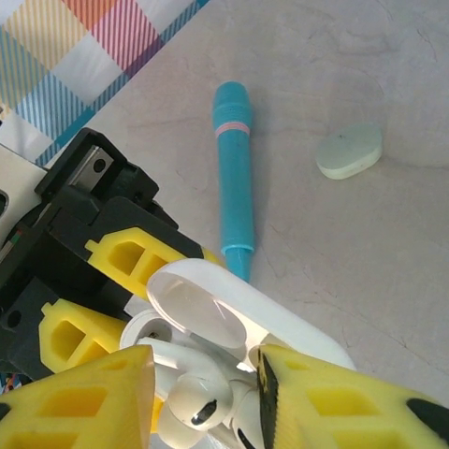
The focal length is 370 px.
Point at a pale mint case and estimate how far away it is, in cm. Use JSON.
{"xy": [351, 152], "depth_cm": 32.5}
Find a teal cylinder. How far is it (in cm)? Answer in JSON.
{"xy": [232, 179], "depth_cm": 37.1}
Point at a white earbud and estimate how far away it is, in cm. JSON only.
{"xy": [199, 405], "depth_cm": 9.1}
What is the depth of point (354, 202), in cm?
33.3
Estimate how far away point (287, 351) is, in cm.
8.3
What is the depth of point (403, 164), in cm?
32.5
